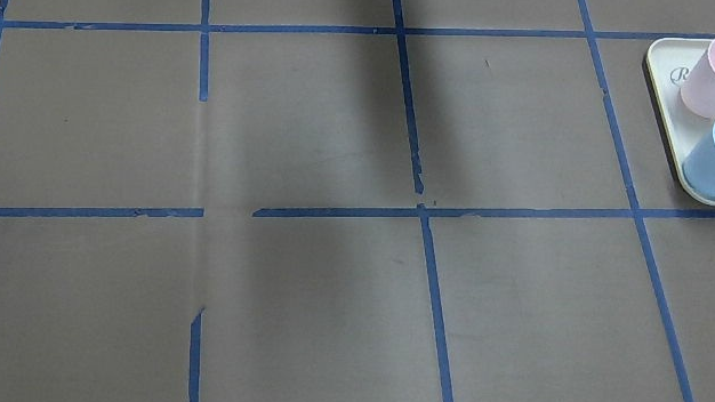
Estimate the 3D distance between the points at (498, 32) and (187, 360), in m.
0.54
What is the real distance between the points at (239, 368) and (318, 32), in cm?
40.8
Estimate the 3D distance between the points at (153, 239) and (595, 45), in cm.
58.6
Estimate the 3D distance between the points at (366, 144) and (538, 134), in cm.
20.1
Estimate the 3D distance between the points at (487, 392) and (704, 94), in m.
0.42
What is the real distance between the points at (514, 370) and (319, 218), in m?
0.24
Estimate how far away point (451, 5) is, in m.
1.00
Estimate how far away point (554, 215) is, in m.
0.87
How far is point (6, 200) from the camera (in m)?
0.84
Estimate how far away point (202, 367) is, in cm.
77.1
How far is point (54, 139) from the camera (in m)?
0.89
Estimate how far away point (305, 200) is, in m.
0.86
